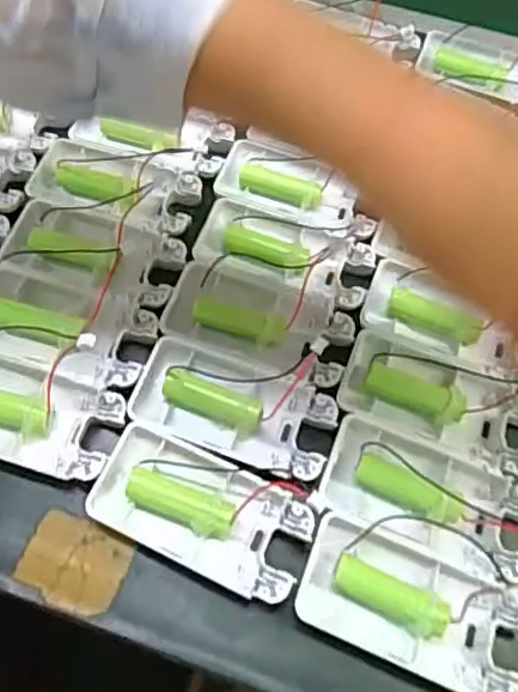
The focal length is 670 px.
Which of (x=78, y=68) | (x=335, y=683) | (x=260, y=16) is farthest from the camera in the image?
(x=335, y=683)

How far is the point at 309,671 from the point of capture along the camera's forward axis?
0.297m

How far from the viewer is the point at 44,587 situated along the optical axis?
0.999 ft

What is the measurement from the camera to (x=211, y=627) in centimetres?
30.3

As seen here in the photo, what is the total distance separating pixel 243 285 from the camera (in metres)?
0.356

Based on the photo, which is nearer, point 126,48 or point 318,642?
point 126,48

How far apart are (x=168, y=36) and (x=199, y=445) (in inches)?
7.47

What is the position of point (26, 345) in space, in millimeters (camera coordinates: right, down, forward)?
(-118, -2, 343)

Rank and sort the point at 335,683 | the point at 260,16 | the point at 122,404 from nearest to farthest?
the point at 260,16
the point at 335,683
the point at 122,404

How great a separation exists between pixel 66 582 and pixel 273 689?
9.6 cm

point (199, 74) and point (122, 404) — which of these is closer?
point (199, 74)

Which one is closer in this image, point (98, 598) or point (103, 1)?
point (103, 1)

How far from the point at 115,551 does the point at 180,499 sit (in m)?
0.037

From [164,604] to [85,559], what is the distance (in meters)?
0.040

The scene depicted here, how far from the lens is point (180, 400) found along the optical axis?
13.11 inches

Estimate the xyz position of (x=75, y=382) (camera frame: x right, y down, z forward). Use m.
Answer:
(-0.089, 0.016, 0.330)

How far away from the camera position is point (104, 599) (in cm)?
30.5

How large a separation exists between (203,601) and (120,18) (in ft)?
0.783

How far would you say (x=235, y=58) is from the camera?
0.189 m

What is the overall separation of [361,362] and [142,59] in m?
0.198

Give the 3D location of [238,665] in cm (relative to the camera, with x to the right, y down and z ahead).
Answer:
(-0.8, 12.9, 30.0)

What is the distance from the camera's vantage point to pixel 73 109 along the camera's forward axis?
241 millimetres

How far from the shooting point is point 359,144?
18.8 centimetres
